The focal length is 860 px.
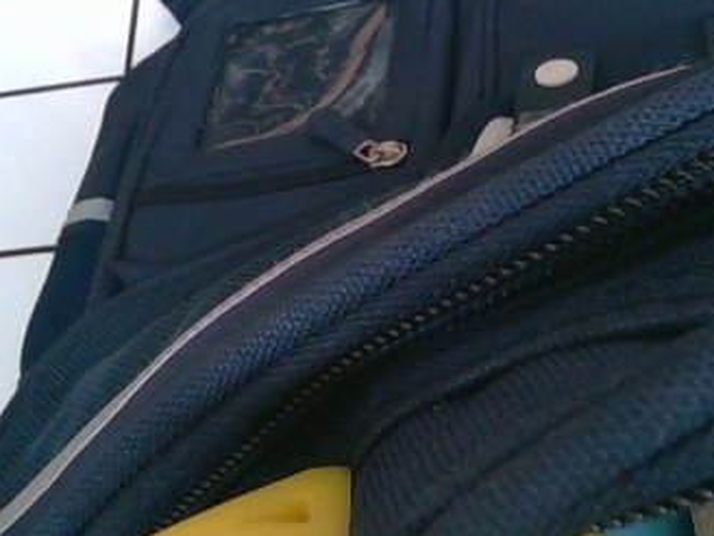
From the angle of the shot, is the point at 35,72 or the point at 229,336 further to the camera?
the point at 35,72

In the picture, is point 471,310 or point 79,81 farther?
point 79,81

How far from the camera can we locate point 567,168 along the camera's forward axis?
7.9 cm

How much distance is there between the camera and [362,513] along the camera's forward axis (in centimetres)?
7.2

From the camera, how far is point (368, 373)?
0.279 ft

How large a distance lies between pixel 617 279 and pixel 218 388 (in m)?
0.04

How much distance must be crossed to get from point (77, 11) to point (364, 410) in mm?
457

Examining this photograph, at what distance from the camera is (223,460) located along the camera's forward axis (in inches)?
3.49

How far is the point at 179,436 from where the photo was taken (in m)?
0.09

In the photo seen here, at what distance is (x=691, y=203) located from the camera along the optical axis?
0.08 metres

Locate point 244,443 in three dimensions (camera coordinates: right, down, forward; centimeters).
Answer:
(-1.1, 1.7, 8.8)

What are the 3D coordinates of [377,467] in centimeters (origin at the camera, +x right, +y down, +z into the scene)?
(0.2, 1.7, 7.5)

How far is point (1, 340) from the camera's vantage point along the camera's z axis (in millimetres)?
392

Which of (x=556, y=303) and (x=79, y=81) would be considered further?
(x=79, y=81)

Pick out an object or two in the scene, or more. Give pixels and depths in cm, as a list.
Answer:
- student bag (538, 212): 7.9 cm

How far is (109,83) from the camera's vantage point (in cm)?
45.1

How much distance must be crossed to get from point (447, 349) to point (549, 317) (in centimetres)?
1.0
